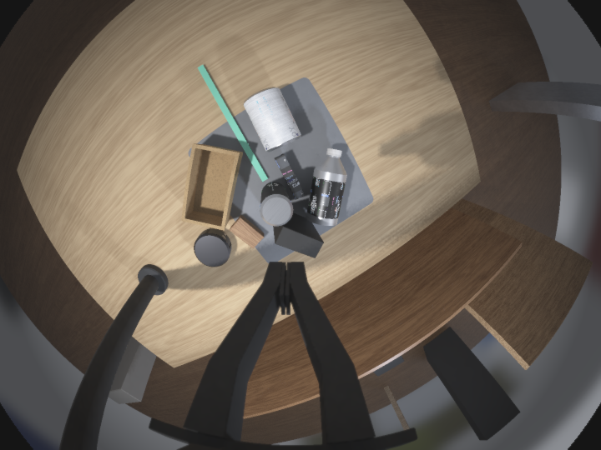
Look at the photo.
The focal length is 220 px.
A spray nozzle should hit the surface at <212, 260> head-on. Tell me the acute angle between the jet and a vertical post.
approx. 0 degrees
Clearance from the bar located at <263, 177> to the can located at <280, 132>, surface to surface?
approx. 0.03 metres
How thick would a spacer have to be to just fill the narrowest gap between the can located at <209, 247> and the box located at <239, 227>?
approx. 0.02 metres
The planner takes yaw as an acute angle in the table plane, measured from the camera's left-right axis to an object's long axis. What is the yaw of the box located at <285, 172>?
approx. 64 degrees
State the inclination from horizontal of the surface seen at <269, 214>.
approx. 0 degrees
